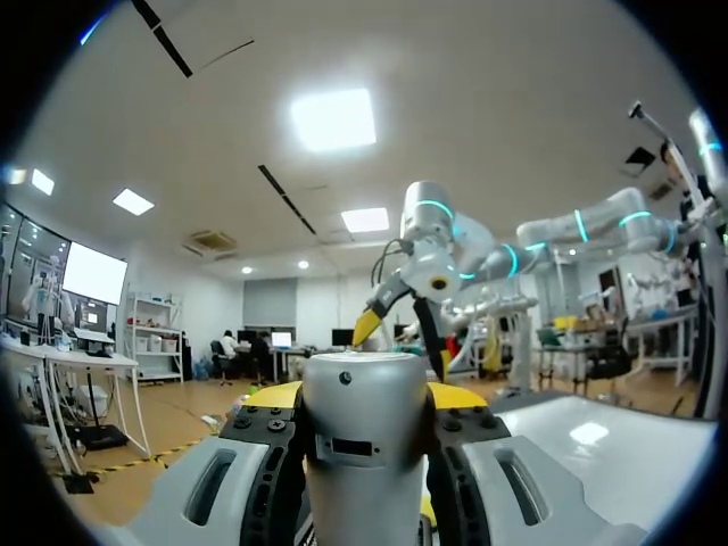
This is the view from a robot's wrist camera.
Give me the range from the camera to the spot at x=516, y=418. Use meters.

0.43 m

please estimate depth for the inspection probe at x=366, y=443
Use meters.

0.07 m

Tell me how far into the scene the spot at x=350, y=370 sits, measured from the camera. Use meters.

0.08 m

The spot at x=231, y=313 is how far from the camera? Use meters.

5.04 m

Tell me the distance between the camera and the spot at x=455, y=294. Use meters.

0.35 m

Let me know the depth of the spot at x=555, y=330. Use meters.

3.79 m

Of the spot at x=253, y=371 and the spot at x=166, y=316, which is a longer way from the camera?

the spot at x=253, y=371

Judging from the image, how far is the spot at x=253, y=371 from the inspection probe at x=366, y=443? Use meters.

5.38 m

